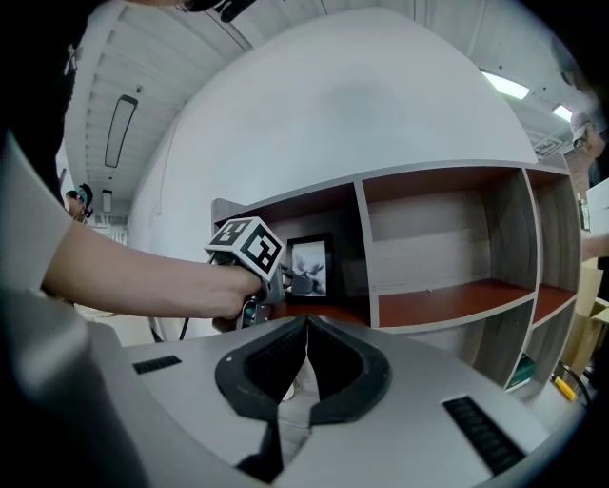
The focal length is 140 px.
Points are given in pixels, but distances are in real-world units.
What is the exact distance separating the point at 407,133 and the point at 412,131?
17 mm

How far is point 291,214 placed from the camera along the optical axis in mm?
327

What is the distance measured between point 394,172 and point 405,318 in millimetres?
206

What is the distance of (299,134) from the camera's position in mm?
361

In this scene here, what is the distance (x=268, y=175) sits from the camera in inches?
15.62

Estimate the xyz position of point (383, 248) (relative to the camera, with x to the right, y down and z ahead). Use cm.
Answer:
(16.1, 1.0, 28.0)

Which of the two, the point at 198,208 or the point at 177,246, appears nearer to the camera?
the point at 198,208

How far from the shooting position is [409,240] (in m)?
0.260

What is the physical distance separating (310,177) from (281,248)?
0.223 metres

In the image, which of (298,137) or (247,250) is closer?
(247,250)

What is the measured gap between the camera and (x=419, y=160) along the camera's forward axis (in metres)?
0.248

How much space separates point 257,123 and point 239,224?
1.603 ft

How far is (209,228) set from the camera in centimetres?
50.5

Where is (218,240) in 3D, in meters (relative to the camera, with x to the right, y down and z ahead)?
(-0.121, -0.004, 0.181)

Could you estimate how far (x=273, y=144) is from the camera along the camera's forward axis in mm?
395

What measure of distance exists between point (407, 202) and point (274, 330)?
1.071ft

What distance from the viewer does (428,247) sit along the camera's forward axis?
24.4 cm

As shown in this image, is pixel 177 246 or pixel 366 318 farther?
pixel 177 246

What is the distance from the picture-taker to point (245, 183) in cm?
43.4

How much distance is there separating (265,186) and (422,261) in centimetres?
43.9

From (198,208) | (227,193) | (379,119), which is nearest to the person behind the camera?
(379,119)

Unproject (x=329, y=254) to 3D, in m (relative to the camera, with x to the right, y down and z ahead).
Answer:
(0.051, 0.023, 0.306)

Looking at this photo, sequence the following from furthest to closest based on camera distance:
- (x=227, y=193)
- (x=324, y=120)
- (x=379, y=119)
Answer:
(x=227, y=193) → (x=324, y=120) → (x=379, y=119)
